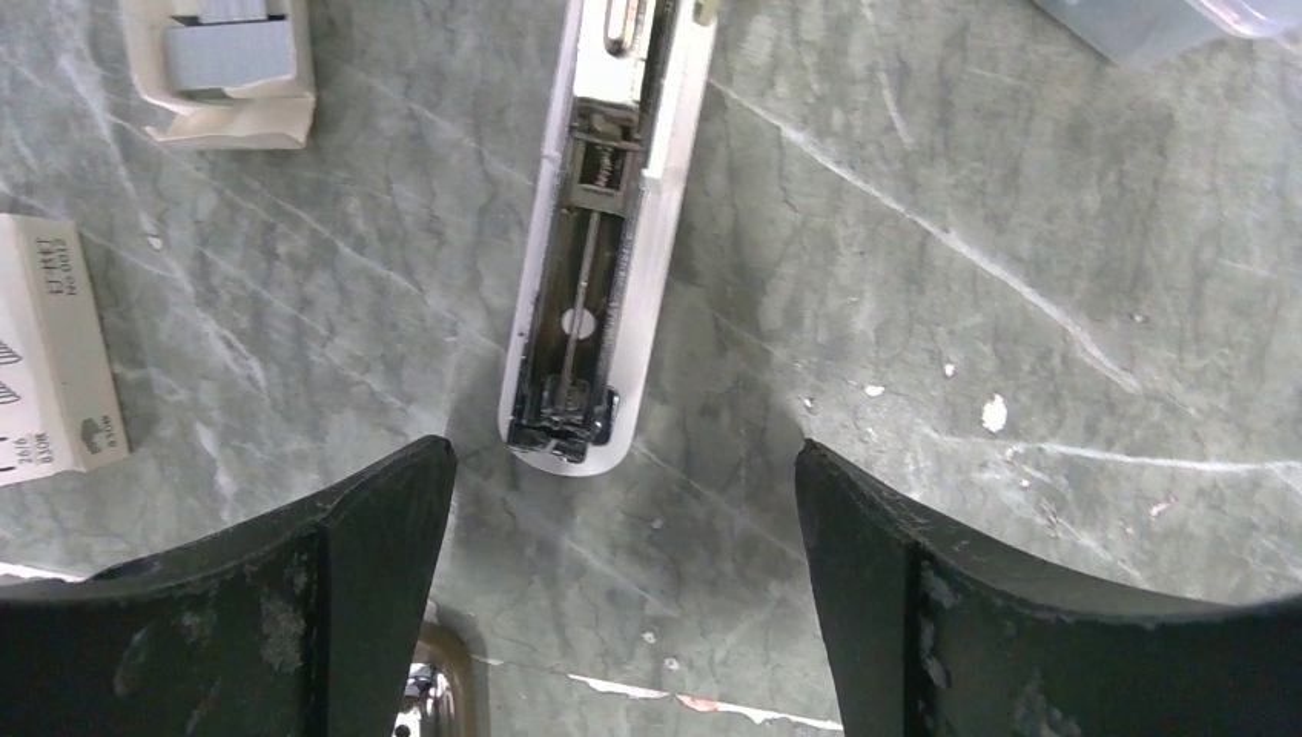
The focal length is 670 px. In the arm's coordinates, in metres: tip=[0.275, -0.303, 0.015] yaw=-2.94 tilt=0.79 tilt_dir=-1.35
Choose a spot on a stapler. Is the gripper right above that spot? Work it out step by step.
Stapler: pixel (639, 42)
Spot straight below the gripper: (623, 447)
Offset right in the image ~ 0.005 m
Offset up in the image ~ 0.075 m
Image right, in the arm's axes = (cos(yaw), sin(yaw)) = (cos(-2.94), sin(-2.94)) = (-0.980, -0.200)
Image up, in the arm's axes = (-sin(yaw), cos(yaw)) = (0.200, -0.980)
Move = offset right * image right + offset up * image up = 0.005 * (-0.980, -0.200) + 0.075 * (0.200, -0.980) = (0.010, -0.074) m
New position = tip + move = (0.275, -0.303) + (0.010, -0.074) = (0.285, -0.377) m
Distance to move = sqrt(0.010**2 + (-0.074)**2) = 0.075 m
Lined up (within 0.02 m)? 0.075 >= 0.02, so no
